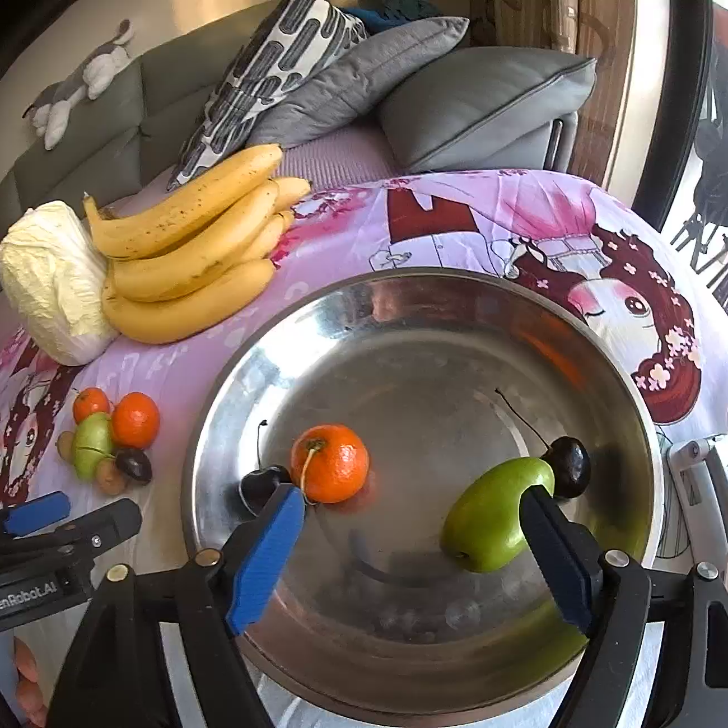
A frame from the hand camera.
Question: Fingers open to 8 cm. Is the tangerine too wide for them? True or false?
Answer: False.

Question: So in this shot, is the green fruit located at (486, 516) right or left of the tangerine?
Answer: Right.

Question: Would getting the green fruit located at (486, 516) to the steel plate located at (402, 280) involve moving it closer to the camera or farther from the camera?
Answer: Farther.

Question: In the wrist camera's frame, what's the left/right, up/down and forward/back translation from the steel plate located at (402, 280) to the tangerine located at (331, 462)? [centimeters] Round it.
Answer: 3 cm left, 10 cm down, 6 cm back.

